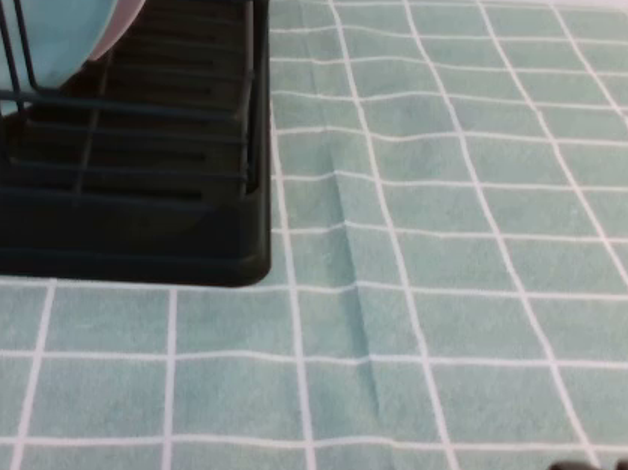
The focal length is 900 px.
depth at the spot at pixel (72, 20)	40.3 centimeters
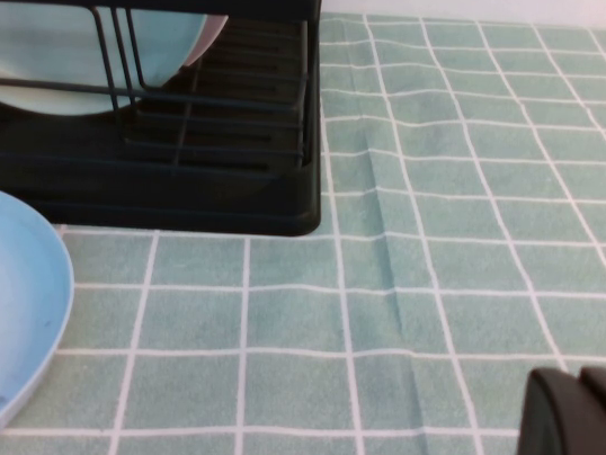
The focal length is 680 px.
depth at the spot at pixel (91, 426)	27.9 centimeters
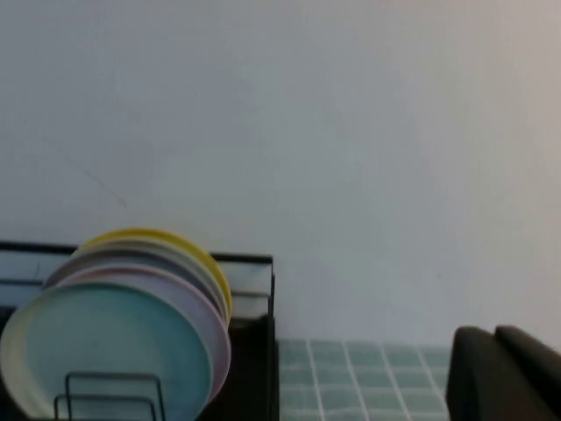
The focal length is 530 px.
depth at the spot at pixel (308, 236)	66.8 centimeters
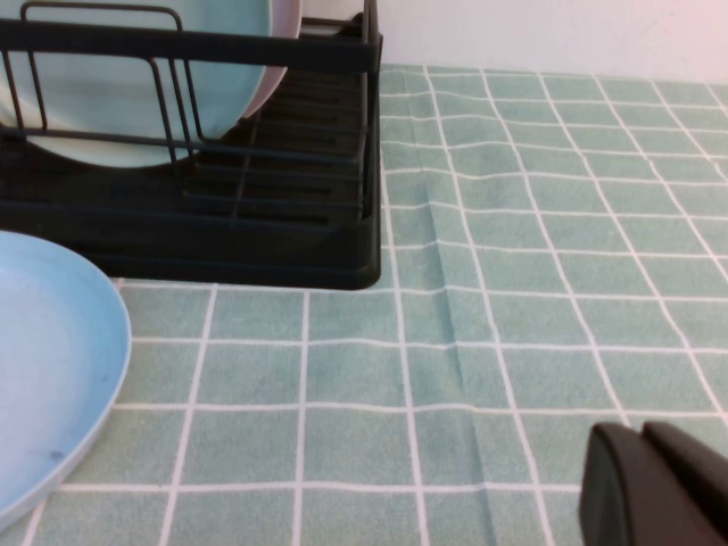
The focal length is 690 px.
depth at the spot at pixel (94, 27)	28.8 centimeters
